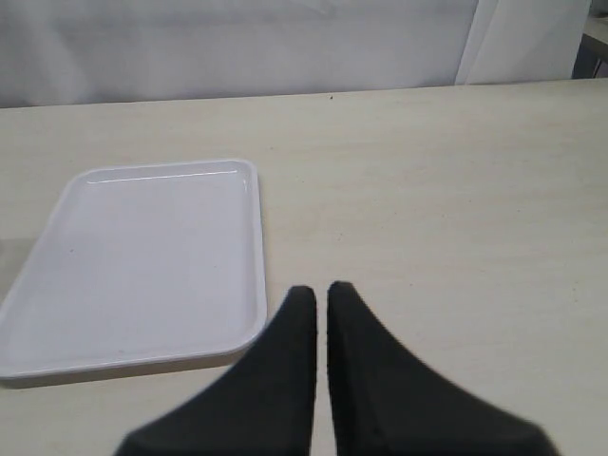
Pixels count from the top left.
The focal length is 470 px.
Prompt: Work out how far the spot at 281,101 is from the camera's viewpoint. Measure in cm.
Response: Close to 71 centimetres.

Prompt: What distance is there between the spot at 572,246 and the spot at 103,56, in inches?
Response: roughly 25 inches

